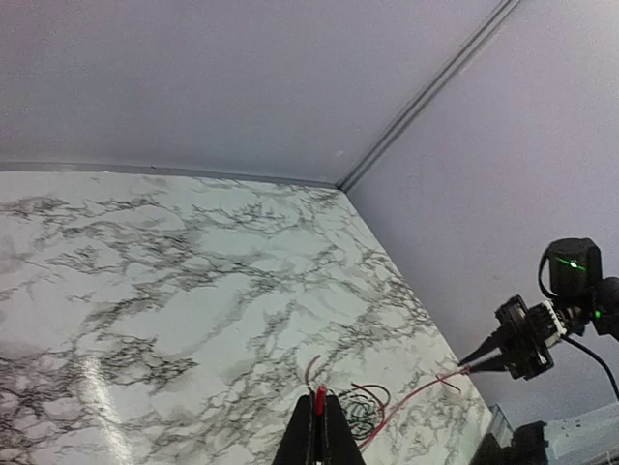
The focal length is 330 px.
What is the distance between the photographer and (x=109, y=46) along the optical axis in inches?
12.02

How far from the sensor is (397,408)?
1.558 ft

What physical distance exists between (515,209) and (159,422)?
29.63 inches

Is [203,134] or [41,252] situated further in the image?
[203,134]

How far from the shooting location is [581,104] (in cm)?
50.6

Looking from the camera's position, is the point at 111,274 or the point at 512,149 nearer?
the point at 111,274

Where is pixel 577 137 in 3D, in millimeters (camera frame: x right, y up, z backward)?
(566, 219, -524)

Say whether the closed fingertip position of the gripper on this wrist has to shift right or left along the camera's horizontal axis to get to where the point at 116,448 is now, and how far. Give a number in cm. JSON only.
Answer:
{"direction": "left", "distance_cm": 19.1}

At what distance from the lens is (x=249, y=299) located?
455 millimetres

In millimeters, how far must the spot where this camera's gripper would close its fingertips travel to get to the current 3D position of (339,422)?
21

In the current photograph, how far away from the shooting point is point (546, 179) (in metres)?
0.582

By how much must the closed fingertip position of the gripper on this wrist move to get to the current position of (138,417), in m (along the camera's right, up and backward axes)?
(-0.179, -0.126, -0.169)

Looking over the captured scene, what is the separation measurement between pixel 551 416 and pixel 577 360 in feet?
0.519

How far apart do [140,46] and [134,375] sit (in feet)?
1.305

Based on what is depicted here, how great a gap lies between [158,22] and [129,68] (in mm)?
73

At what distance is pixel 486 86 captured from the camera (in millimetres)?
653

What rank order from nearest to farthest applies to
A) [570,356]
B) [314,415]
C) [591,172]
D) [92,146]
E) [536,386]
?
[314,415] < [92,146] < [591,172] < [570,356] < [536,386]

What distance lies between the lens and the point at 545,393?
58.6cm

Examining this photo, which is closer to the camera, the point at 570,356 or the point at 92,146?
the point at 92,146

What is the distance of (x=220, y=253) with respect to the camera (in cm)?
47.9

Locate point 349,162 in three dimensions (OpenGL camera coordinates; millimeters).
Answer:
(91, 204, -852)

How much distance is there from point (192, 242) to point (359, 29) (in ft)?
1.492

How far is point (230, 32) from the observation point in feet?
1.273

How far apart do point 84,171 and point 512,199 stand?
825 mm

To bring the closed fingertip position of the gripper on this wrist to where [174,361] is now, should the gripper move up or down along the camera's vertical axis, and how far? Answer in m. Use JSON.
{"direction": "down", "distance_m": 0.085}

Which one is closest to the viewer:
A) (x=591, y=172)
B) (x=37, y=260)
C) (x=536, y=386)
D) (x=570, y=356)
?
(x=37, y=260)

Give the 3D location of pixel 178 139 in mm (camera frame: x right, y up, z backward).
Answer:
(-231, 166, -500)
